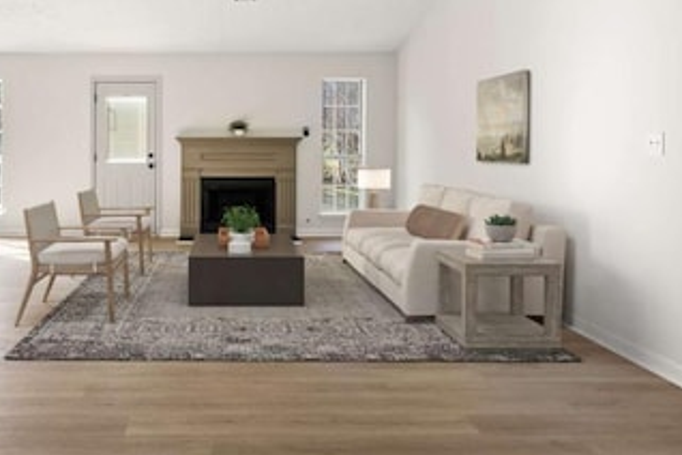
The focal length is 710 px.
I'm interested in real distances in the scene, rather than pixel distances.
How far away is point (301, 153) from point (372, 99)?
3.92 ft

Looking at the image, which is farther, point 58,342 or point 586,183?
point 586,183

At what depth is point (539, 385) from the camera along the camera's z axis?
12.9 feet

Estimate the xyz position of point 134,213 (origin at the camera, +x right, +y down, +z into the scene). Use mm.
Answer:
(-1956, -122, 6508)

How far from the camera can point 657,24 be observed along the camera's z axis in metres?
4.11

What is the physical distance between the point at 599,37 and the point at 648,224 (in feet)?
3.97

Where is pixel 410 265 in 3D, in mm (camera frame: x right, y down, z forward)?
(438, 237, 5028)

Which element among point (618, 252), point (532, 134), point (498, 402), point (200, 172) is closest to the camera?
point (498, 402)

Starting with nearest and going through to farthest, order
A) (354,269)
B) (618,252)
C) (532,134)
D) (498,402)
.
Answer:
(498,402), (618,252), (532,134), (354,269)

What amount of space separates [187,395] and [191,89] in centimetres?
647

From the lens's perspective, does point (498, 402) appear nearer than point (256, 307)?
Yes

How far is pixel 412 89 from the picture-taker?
8903 mm

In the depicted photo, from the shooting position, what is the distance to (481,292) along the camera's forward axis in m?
5.10

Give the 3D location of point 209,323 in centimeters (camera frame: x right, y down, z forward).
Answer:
(-89, 63, 475)

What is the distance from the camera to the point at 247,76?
9.31 metres

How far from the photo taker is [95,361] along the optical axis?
383cm

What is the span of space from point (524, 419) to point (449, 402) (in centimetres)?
33

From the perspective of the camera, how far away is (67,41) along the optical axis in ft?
27.4

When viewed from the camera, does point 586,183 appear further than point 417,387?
Yes

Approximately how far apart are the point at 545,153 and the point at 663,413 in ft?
7.49

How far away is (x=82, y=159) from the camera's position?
905 centimetres

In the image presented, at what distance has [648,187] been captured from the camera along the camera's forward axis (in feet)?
14.1

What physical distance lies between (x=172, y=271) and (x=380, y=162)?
13.0ft
